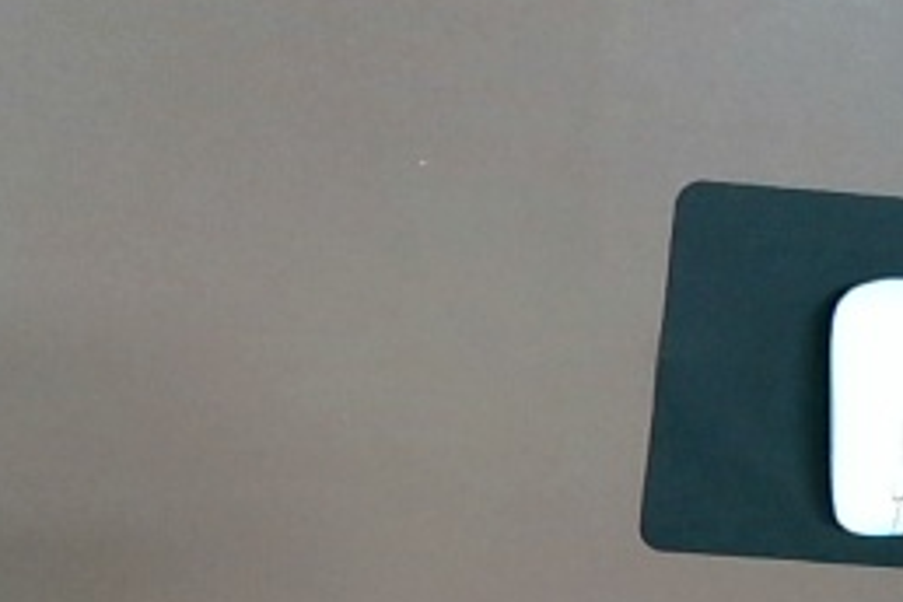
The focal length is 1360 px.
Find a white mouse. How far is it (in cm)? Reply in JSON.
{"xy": [901, 334], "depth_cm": 56.4}
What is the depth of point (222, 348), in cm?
57.7
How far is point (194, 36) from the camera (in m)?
0.552
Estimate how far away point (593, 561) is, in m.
0.599
